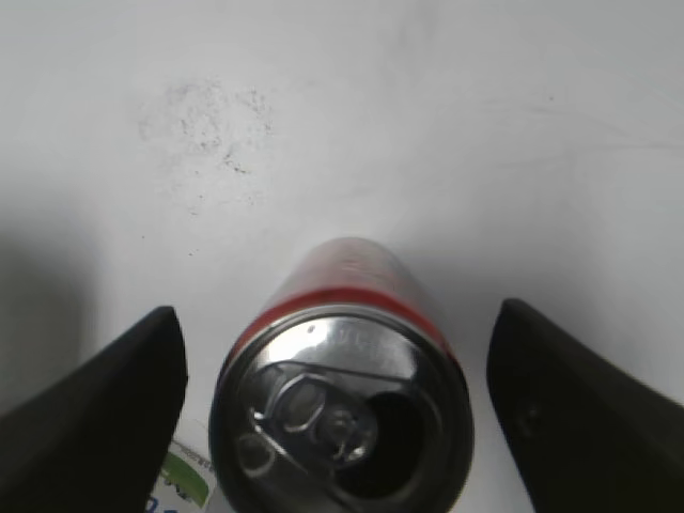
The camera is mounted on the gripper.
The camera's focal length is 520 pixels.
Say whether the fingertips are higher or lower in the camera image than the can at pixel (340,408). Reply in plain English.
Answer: The fingertips are higher in the camera image.
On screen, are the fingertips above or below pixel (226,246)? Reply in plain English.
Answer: The fingertips appear below pixel (226,246) in the photo.
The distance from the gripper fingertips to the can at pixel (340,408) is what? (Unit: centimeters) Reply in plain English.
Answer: The Euclidean distance from the gripper fingertips to the can at pixel (340,408) is 1.7cm.
